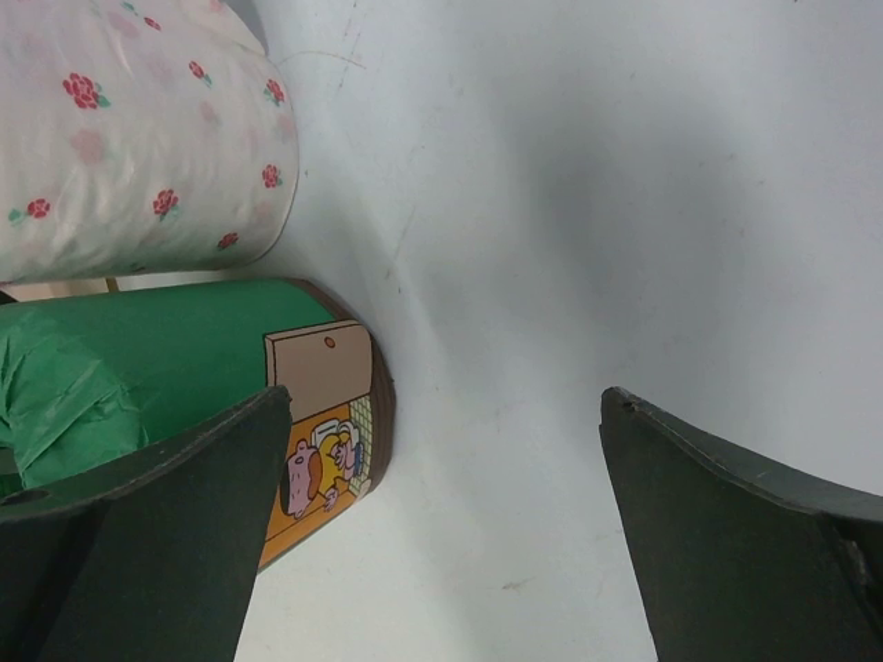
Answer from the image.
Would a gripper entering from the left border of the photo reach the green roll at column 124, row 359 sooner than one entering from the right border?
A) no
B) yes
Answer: B) yes
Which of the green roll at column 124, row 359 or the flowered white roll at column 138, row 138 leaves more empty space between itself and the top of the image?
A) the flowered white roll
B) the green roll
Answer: B) the green roll
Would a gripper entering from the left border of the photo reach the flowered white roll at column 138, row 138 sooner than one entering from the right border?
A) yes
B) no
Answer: A) yes
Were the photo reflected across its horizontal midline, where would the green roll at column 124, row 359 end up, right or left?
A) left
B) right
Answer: A) left
